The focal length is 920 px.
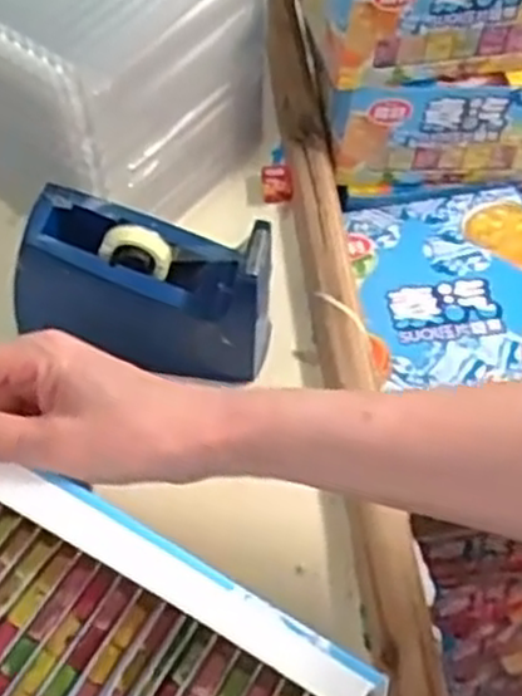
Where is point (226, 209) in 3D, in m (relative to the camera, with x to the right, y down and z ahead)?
(-0.022, -0.090, 0.588)

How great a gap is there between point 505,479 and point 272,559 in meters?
0.13

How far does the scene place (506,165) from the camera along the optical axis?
619 millimetres

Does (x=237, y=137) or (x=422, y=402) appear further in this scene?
(x=237, y=137)

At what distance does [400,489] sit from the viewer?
38.1cm

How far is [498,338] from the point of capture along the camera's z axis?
54.7 cm

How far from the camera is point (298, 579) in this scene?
17.78 inches

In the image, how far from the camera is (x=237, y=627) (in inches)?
13.70

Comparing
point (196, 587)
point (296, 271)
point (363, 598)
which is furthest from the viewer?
point (296, 271)

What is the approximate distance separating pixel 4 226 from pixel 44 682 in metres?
0.29

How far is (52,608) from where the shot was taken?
15.49 inches

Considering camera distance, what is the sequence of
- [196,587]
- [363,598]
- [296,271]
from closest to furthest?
1. [196,587]
2. [363,598]
3. [296,271]

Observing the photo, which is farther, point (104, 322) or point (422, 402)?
point (104, 322)

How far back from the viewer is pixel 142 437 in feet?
1.24

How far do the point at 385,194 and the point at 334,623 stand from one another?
0.30 metres

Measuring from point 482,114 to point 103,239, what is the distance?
0.859 feet

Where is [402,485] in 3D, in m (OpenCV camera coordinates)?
(0.056, 0.054, 0.380)

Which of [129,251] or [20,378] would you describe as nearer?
[20,378]

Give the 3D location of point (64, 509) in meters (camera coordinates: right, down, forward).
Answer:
(-0.079, 0.064, 0.372)

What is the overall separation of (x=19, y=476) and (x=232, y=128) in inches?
10.88

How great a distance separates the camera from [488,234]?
593 mm

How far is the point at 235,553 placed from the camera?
45.4cm

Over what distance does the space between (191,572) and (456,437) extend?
115mm
